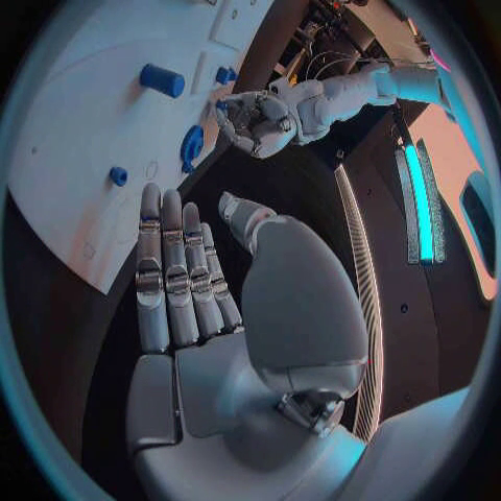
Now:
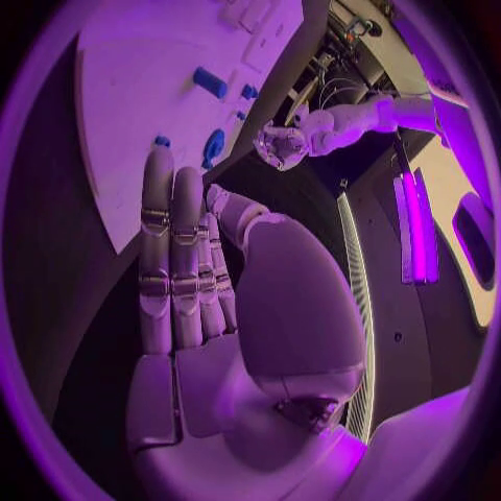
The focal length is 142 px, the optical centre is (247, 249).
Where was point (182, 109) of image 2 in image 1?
[135, 122]
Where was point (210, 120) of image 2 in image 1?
[180, 120]
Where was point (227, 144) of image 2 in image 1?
[206, 140]
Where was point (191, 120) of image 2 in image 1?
[153, 129]
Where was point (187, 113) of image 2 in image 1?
[144, 124]
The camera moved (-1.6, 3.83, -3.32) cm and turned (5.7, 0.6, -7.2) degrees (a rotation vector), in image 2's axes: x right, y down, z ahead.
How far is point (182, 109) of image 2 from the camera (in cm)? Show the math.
Match in image 1: (135, 122)
Lens distortion: too large to triangulate
Depth by eye ≈ 13.4 cm
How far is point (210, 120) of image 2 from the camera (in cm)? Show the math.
Match in image 1: (180, 120)
Lens distortion: too large to triangulate
Depth by eye ≈ 21.2 cm
